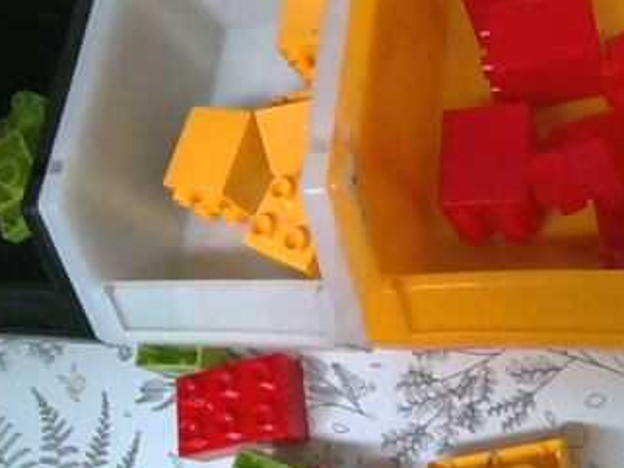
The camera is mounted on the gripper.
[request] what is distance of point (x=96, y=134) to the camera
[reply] Approximately 30.6 cm
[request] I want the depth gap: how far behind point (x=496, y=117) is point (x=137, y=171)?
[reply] Approximately 6.0 cm
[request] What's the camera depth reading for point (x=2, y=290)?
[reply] Approximately 33.5 cm
